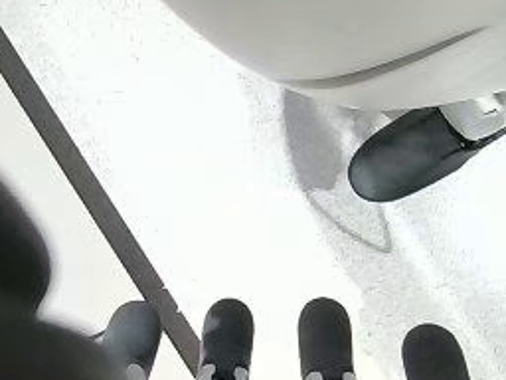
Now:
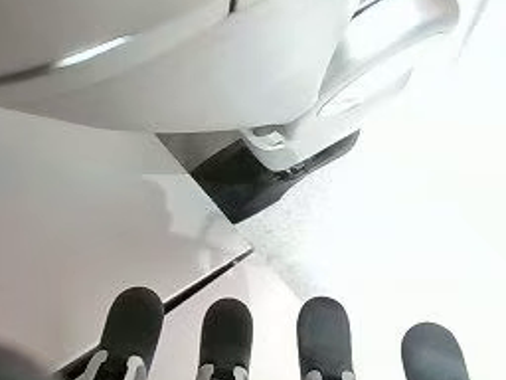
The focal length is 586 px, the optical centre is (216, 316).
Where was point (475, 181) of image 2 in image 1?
[360, 278]
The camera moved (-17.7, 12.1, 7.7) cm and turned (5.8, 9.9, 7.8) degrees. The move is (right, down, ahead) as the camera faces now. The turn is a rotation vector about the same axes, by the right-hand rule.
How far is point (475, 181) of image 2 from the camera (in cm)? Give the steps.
In image 1: (360, 278)
Lens distortion: small
With the camera's turn undone = (360, 278) rotated by (-5.8, -9.9, -7.8) degrees = (254, 326)
Parallax in x = 254 − 475 = -221 px
Pixels from centre = 254 − 216 = 38 px
Depth = (focal length × move right − pixels from centre × move ahead) ÷ parallax = (586 × (-17.7) − 38 × 7.7) ÷ (-221) = (-10372.2 − 292.6) ÷ (-221) = -10664.8 ÷ (-221) = 48.3 cm
